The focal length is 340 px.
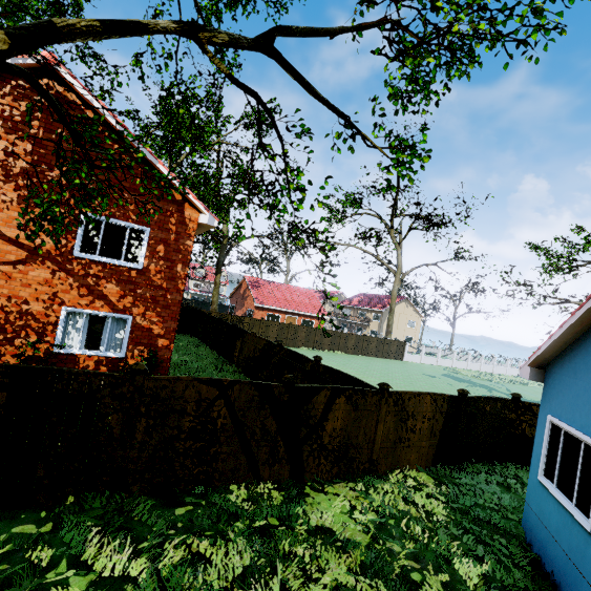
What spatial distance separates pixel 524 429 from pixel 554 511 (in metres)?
6.42

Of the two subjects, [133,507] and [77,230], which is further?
[77,230]

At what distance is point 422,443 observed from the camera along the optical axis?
10180 millimetres

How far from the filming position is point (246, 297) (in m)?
43.1

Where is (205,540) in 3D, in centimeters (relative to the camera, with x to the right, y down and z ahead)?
(-156, 419, 573)

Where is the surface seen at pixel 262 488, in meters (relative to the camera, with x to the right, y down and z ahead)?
(-0.74, 4.28, 7.44)

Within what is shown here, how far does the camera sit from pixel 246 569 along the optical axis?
5.18 metres

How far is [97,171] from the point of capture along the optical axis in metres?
10.3

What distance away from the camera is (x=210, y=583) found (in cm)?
453

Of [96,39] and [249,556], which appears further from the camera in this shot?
[249,556]

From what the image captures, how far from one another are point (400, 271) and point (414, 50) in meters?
48.9

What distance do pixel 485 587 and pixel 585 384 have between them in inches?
157

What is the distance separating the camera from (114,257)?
540 inches

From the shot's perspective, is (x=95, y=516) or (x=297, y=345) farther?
(x=297, y=345)

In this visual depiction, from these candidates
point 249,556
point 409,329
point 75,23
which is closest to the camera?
point 75,23

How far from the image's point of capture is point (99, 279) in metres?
10.5

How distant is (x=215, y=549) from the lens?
211 inches

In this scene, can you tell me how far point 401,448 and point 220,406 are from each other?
18.7 feet

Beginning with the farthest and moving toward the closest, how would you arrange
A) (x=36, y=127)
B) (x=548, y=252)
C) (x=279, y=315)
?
(x=279, y=315), (x=548, y=252), (x=36, y=127)

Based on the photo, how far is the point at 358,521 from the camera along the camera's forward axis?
709 centimetres

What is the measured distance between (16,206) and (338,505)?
1164 cm

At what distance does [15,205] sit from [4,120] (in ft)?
7.74

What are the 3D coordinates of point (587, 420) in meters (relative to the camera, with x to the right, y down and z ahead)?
(5.18, 2.23, 6.22)
